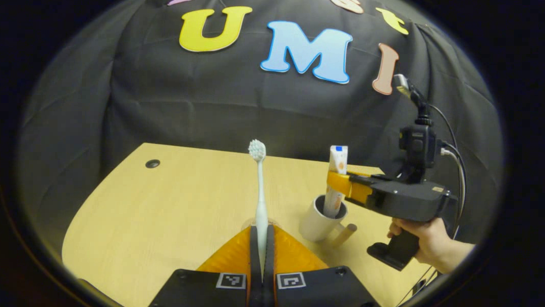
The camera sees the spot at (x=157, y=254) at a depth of 22 cm.
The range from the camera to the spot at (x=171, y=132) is 76 cm.
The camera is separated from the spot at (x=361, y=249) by 32 cm.
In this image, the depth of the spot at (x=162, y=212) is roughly 34 cm.
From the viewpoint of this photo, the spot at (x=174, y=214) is 34 cm away.
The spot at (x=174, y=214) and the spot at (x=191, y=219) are 5 cm apart.
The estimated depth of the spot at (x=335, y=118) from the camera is 79 cm.
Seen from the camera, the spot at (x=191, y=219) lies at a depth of 34 cm.
